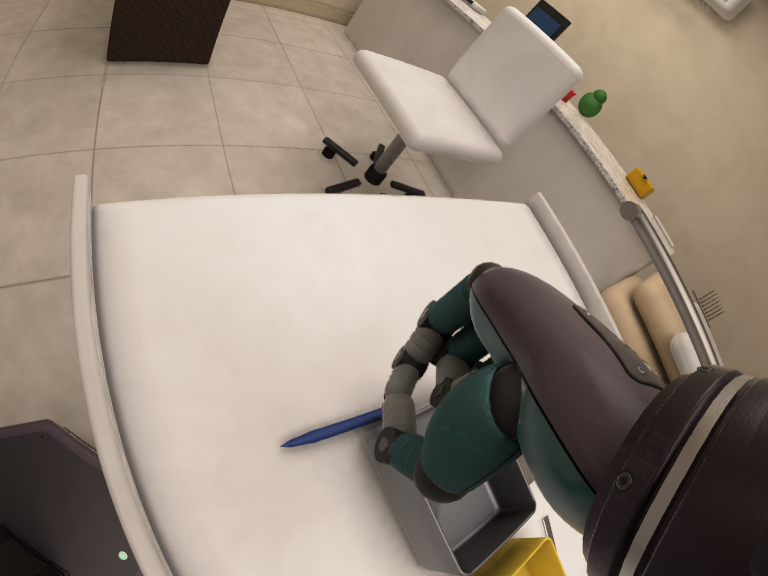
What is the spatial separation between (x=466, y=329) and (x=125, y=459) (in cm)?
22.6

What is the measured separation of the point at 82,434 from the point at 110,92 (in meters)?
1.538

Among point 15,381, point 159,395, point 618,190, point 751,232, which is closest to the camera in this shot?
point 159,395

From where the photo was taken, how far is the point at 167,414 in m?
0.221

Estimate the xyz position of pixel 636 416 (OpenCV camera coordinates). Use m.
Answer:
(0.053, 0.027, 0.063)

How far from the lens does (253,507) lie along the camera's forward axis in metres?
0.221

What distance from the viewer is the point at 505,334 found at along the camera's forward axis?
0.103 metres

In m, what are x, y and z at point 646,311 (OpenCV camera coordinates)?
(0.938, 0.084, 1.100)

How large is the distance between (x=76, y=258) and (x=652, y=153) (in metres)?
3.300

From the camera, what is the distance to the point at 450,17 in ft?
6.618

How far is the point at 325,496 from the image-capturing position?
0.828 ft

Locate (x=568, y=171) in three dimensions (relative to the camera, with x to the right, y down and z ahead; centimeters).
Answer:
(94.4, -59.6, 168.2)

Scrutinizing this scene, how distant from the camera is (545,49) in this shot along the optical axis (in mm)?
1241

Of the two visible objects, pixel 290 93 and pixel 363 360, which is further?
pixel 290 93

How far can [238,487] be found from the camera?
0.223 meters

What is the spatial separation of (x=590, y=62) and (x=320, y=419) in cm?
353.7

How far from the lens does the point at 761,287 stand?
172.5 centimetres

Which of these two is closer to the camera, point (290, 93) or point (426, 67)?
point (290, 93)

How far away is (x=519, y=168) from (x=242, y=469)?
2.034m

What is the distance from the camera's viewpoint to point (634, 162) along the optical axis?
2413mm

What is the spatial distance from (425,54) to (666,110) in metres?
1.948

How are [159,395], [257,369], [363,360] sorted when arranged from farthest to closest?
1. [363,360]
2. [257,369]
3. [159,395]

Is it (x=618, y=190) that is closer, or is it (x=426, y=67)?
(x=618, y=190)
